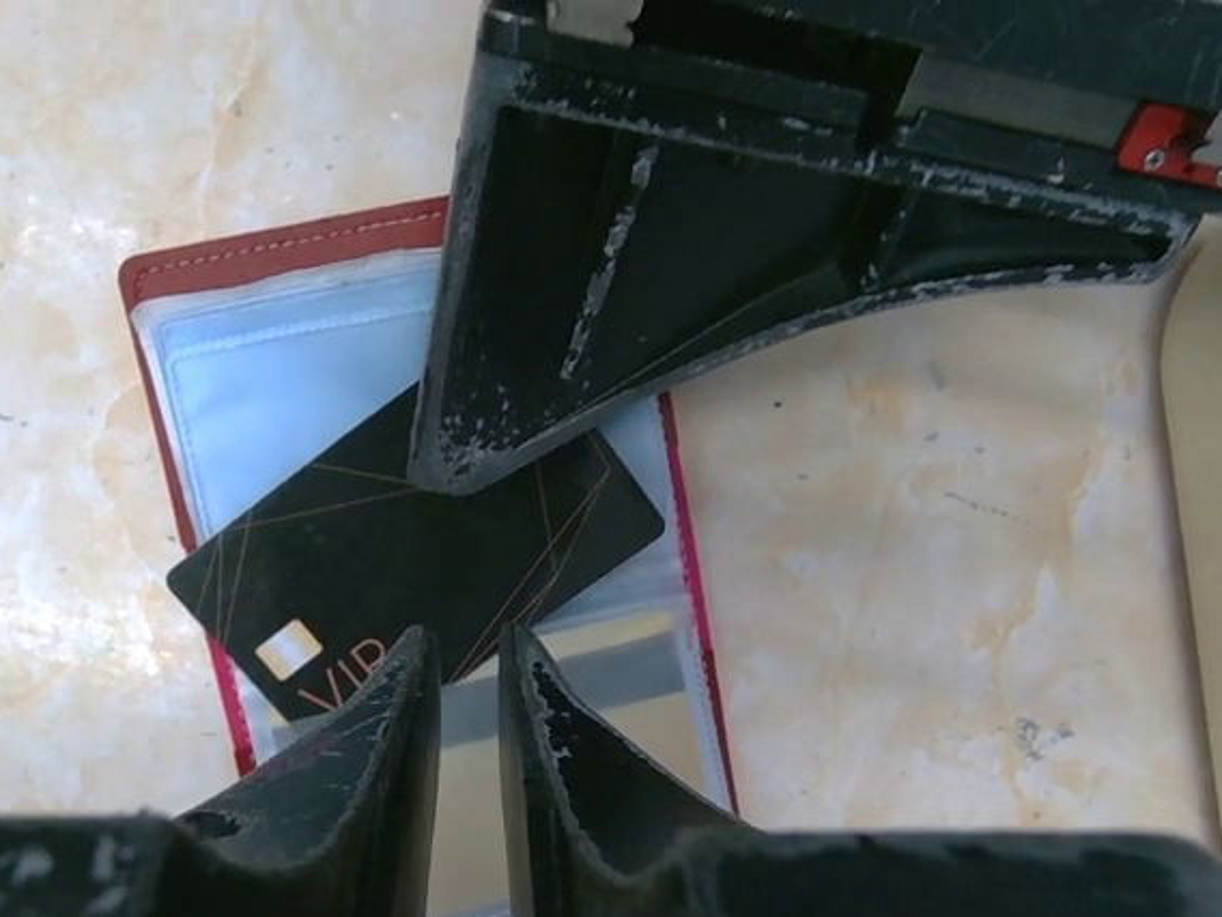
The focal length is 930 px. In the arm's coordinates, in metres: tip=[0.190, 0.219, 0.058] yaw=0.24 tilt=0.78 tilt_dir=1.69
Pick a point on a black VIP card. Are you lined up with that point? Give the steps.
Black VIP card: pixel (356, 558)
Spot straight below the gripper: (449, 606)
Error right in the picture ~ -0.018 m
Error up in the picture ~ 0.010 m
Picture right, in the arm's axes = (cos(yaw), sin(yaw)) = (cos(0.24), sin(0.24)) = (0.971, 0.238)
Picture up, in the arm's axes = (-sin(yaw), cos(yaw)) = (-0.238, 0.971)
Move = error right * picture right + error up * picture up = -0.018 * (0.971, 0.238) + 0.010 * (-0.238, 0.971) = (-0.020, 0.005) m
Target = tip + move = (0.190, 0.219) + (-0.020, 0.005) = (0.170, 0.224) m
Length of the move = sqrt((-0.020)**2 + 0.005**2) = 0.021 m
Lined up (within 0.02 m)? 0.021 >= 0.02, so no
